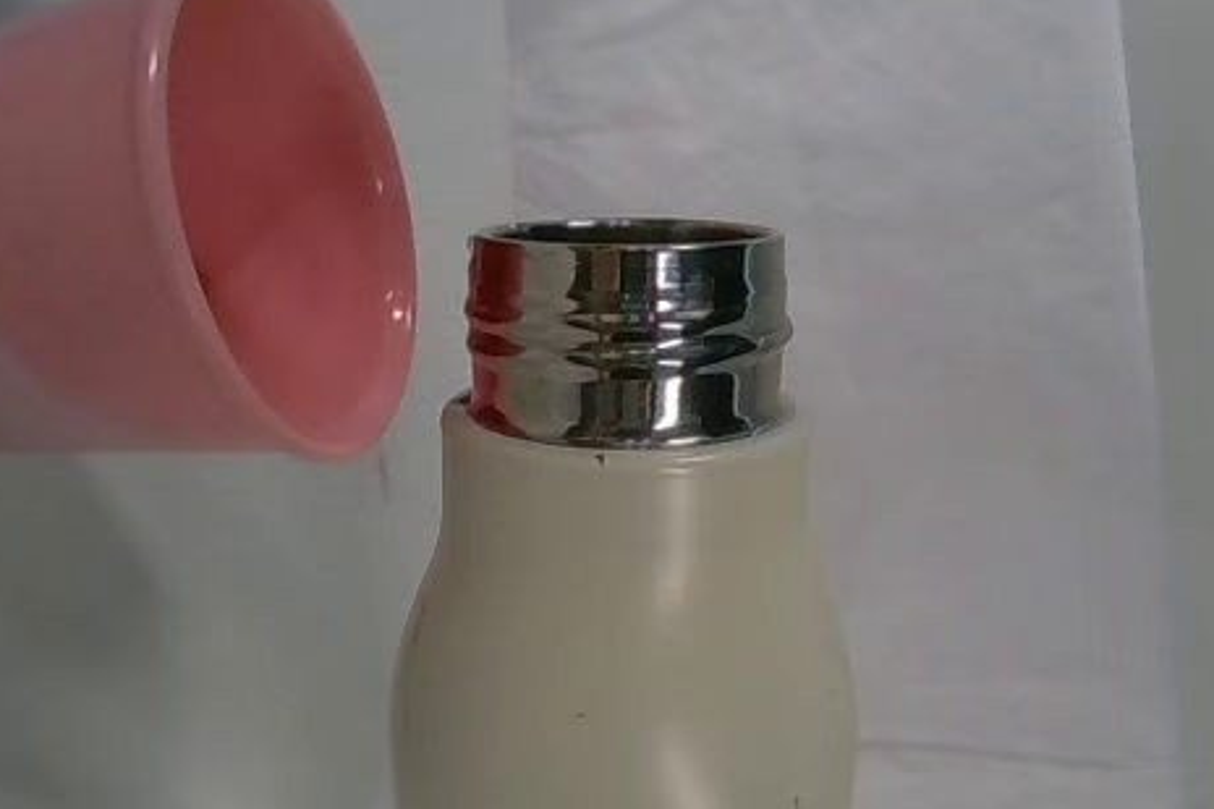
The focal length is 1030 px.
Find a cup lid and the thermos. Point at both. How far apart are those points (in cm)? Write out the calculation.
Cup lid: pixel (124, 208), depth ≈ 10.8 cm
Thermos: pixel (621, 784), depth ≈ 12.9 cm
Gap in the image plane ≈ 8.5 cm
Depth gap = 12.9 − 10.8 = 2.1 cm
Distance = √(gap in the image plane² + depth gap²) = √(8.5² + 2.1²) = 8.8 cm
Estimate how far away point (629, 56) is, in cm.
57.4
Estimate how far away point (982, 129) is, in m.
0.53
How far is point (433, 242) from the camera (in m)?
0.41
